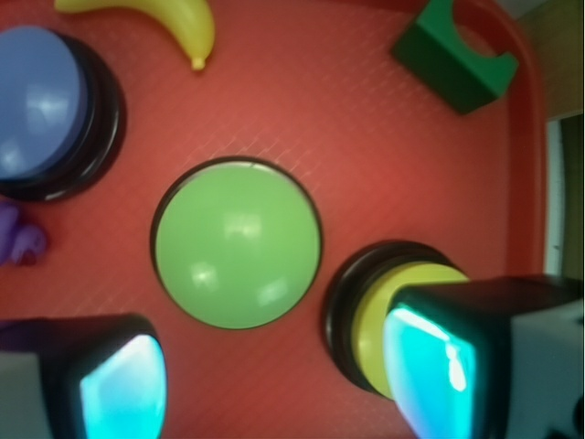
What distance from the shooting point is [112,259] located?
0.509 feet

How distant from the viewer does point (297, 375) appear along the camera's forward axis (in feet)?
0.56

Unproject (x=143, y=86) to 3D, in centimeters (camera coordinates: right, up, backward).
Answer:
(-7.1, 7.2, -15.5)

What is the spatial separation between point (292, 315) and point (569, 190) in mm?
215

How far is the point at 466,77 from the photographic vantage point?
154 millimetres

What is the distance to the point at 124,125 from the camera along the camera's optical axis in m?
0.15

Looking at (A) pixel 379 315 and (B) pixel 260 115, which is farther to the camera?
(B) pixel 260 115

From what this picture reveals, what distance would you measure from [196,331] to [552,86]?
10.19 inches

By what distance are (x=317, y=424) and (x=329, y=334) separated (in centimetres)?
6.1

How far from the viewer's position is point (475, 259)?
18.2 cm

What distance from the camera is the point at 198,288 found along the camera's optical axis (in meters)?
0.13

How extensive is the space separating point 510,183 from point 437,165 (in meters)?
0.05

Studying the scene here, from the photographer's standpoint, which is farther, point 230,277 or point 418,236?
point 418,236

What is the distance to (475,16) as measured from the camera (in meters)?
0.17

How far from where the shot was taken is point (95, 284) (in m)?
0.15

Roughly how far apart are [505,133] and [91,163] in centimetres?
24.2

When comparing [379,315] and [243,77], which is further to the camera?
[243,77]

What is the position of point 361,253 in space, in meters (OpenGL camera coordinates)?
(0.046, -0.017, -0.166)

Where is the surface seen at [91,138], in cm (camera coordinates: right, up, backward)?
(-8.5, 3.9, -13.3)

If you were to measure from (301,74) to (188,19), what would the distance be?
0.208ft

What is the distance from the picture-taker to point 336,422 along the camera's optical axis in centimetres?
17.3
